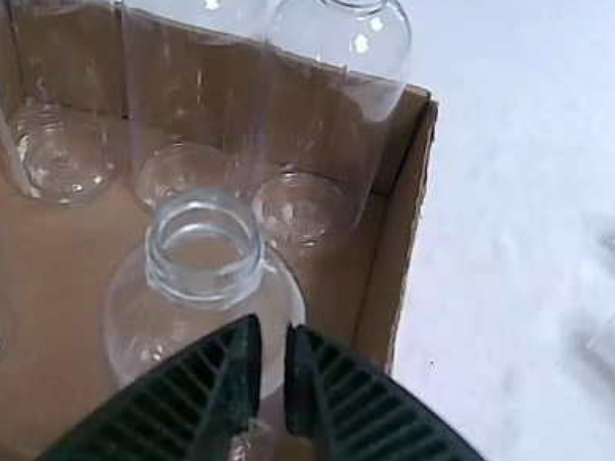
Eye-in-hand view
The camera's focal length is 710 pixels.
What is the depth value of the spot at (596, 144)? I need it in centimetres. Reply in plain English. Estimated at 33.1 cm.
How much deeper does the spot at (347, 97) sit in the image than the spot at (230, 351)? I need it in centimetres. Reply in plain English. The spot at (347, 97) sits 8.9 cm further back.
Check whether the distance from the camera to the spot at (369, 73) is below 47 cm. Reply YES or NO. YES
